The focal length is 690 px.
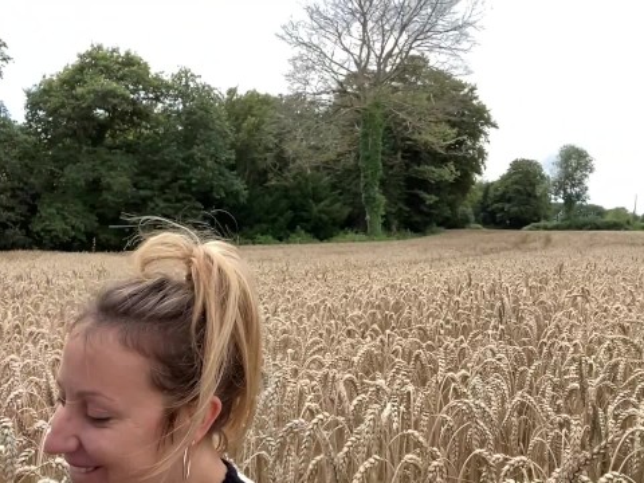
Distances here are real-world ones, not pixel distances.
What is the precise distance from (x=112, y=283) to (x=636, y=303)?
17.4ft

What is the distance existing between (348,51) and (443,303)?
30486mm

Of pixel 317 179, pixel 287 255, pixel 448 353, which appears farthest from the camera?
pixel 317 179

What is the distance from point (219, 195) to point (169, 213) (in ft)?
10.0

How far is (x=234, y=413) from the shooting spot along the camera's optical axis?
1.75m

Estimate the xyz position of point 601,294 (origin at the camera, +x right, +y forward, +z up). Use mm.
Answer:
(2724, 6693, -516)

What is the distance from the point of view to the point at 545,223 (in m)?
70.1

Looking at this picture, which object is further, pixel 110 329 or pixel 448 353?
pixel 448 353

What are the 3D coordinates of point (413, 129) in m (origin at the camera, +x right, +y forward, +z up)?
(5.18, 38.89, 6.32)

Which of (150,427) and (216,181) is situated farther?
(216,181)

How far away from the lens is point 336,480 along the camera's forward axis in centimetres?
211

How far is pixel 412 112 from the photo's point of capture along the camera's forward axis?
37.2 meters

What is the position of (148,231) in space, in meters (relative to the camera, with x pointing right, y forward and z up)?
(-0.64, 2.58, 0.04)

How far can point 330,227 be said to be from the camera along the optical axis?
156 feet

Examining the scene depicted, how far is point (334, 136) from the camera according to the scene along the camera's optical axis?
35.4 meters

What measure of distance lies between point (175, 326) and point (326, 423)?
3.80 feet

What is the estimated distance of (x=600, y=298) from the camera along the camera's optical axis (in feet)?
19.9

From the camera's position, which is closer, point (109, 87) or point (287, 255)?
point (287, 255)

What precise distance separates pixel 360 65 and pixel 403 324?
3117 centimetres

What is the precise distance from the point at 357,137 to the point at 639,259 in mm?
27698

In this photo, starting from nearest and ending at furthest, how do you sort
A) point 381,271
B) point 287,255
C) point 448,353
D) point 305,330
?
point 448,353 → point 305,330 → point 381,271 → point 287,255

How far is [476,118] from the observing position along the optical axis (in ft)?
180

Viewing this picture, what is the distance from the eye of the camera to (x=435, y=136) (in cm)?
3591
